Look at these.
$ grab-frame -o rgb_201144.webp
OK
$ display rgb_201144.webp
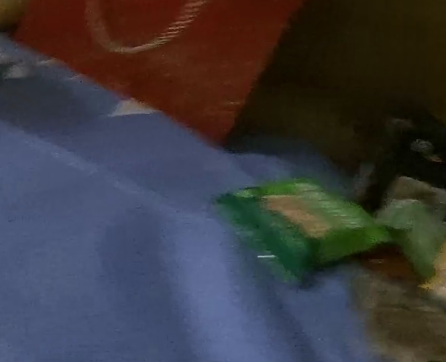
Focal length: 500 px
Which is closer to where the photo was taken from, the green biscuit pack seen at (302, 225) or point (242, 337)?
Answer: point (242, 337)
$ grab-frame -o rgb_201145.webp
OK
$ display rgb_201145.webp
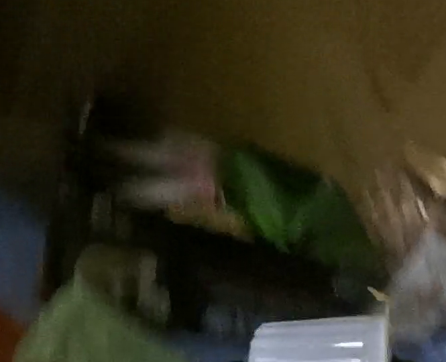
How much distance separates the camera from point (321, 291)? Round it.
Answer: approx. 29 centimeters
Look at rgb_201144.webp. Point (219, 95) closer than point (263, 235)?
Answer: no
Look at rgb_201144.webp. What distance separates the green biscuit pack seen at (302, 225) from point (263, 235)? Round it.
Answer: approx. 2 centimeters
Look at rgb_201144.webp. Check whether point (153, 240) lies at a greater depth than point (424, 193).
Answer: no
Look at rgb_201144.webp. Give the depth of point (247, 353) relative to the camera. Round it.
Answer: approx. 19 centimeters
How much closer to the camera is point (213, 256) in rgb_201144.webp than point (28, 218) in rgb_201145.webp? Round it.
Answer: 8 centimeters
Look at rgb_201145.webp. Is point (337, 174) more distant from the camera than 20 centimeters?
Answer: yes
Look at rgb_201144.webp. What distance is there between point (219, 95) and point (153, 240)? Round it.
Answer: approx. 16 centimeters
